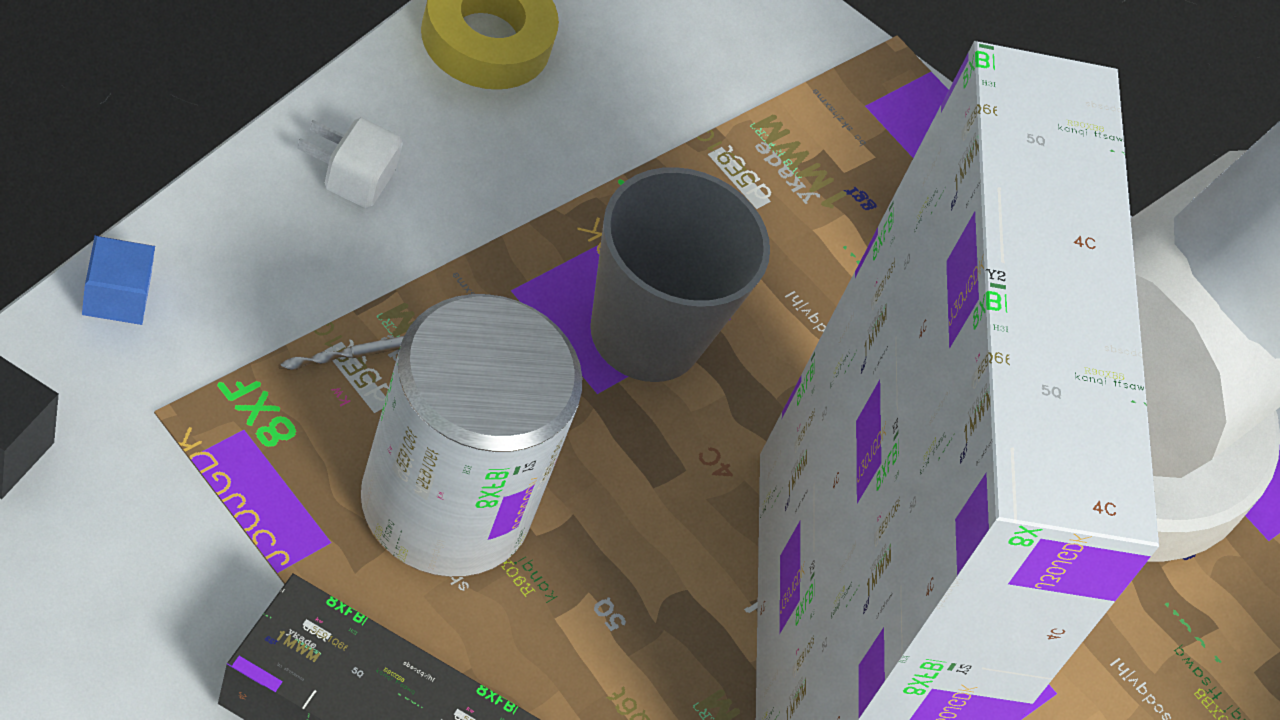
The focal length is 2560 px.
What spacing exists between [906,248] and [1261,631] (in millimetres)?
315

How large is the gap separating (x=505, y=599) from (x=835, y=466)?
0.526 ft

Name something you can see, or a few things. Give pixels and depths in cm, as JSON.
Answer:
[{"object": "block", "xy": [118, 280], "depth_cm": 109.4}, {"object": "can", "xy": [469, 434], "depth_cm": 99.1}]

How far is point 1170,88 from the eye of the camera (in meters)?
2.327

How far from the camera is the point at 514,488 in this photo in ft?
3.358

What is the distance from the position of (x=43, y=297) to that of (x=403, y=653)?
0.787 feet

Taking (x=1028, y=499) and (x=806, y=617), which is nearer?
(x=1028, y=499)

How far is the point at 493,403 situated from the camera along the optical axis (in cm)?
100.0

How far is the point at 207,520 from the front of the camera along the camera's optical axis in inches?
42.11

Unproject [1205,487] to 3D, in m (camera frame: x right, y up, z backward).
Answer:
(0.255, -0.057, -1.156)

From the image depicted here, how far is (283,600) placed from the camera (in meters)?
1.013

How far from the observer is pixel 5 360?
104.5 centimetres

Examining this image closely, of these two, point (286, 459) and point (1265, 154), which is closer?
point (1265, 154)

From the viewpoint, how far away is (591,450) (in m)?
1.132

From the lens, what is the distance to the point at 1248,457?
117.1 cm

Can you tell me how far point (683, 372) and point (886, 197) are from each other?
160 millimetres

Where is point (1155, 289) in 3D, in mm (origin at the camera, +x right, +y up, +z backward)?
(212, 29, -1054)
